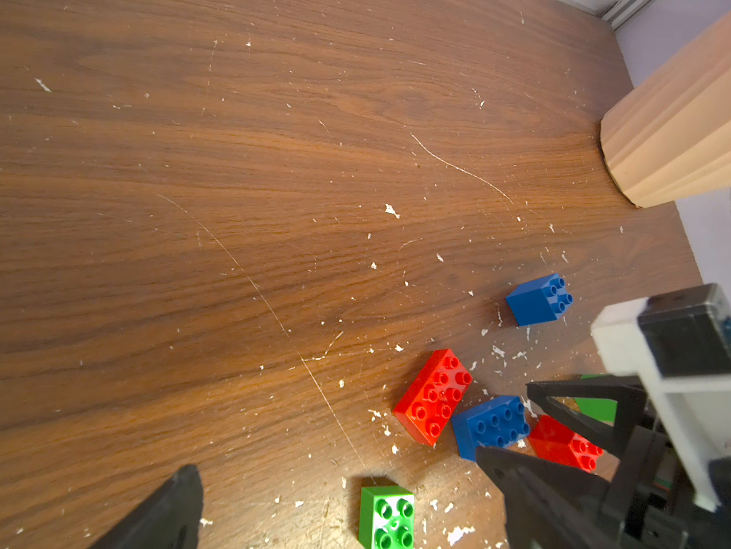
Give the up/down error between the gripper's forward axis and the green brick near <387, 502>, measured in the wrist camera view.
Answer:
Down: 117 mm
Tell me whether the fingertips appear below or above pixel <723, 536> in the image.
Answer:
Above
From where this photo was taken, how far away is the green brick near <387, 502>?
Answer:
201 mm
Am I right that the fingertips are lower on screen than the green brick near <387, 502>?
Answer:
No
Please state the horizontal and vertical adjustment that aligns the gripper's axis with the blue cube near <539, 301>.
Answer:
Right: 176 mm and down: 50 mm
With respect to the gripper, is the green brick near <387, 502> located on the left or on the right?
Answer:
Right
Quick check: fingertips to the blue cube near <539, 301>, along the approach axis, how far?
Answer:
187 mm
